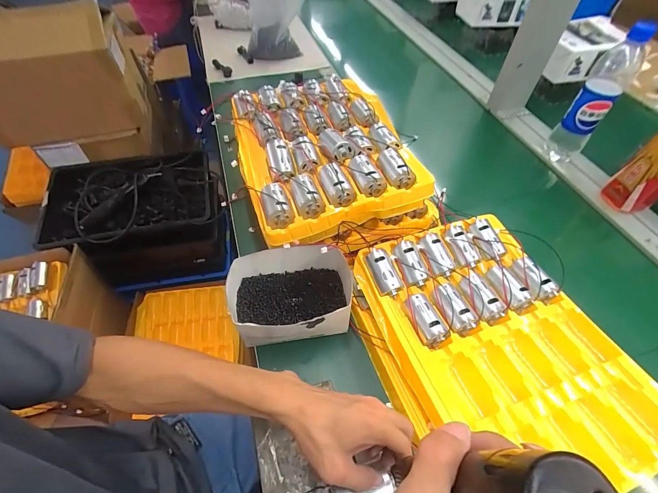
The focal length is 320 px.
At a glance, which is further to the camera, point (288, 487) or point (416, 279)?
point (416, 279)

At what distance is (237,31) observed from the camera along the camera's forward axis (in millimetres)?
989

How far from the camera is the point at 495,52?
1.004 metres

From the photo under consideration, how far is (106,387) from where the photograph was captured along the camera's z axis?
316 millimetres

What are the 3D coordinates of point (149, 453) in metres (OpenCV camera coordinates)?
(-0.212, 0.245, 0.375)

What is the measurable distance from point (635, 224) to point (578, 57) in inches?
15.94

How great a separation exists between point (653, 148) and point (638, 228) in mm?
137

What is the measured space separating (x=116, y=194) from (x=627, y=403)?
1044 millimetres

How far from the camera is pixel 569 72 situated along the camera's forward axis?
0.734 meters

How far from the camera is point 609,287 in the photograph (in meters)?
0.640

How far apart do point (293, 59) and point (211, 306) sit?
30.02 inches

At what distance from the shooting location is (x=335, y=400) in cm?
30.0

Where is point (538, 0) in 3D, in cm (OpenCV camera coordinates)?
(39.6, -46.4, 60.3)

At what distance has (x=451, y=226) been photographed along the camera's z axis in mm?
471

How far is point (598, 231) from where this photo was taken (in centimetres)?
64.3

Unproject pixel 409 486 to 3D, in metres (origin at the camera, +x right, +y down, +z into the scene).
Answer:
(0.040, 0.119, 0.157)

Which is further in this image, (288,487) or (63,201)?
(63,201)

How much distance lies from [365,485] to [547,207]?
2.305ft

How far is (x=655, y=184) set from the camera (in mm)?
518

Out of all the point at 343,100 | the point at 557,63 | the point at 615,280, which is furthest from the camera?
the point at 557,63

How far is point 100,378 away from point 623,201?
815 mm

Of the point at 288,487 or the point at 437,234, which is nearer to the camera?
the point at 288,487

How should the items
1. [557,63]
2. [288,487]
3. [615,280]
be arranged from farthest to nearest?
1. [557,63]
2. [615,280]
3. [288,487]
